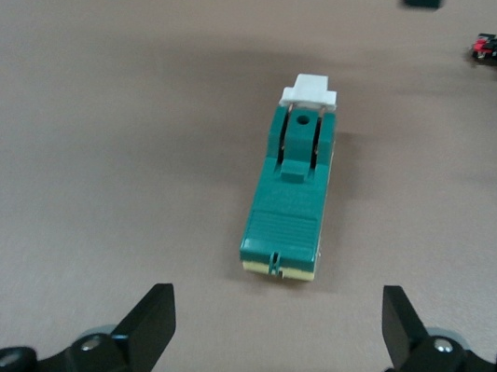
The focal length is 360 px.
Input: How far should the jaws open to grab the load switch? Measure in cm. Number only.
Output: 4.3
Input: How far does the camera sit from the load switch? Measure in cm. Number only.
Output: 22.3
